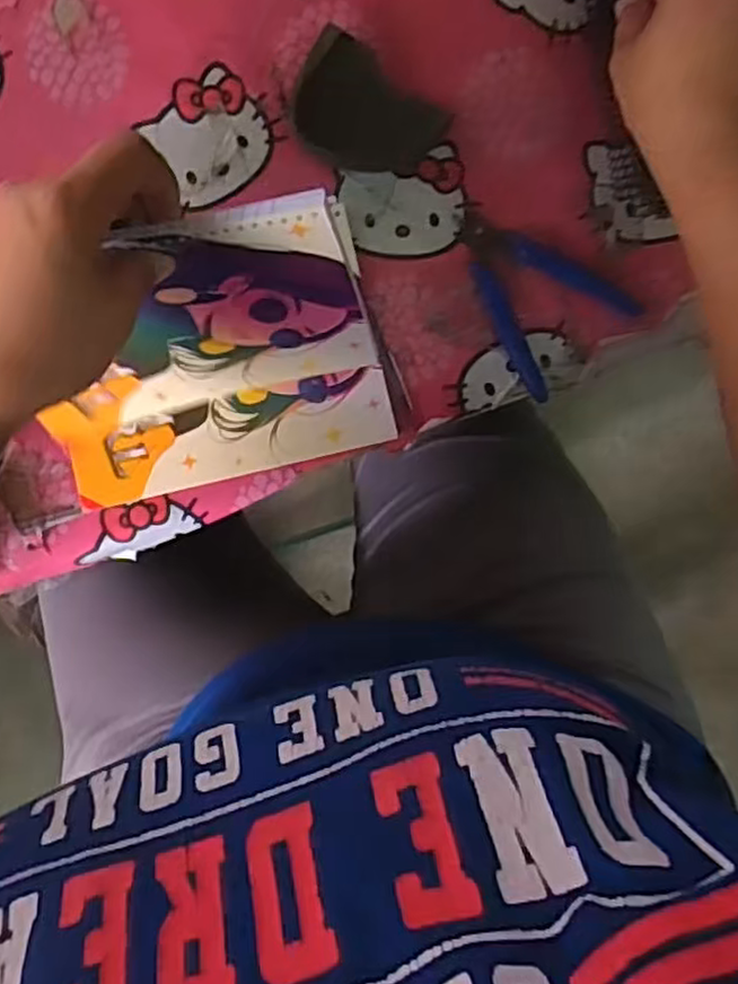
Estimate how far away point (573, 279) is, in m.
0.455
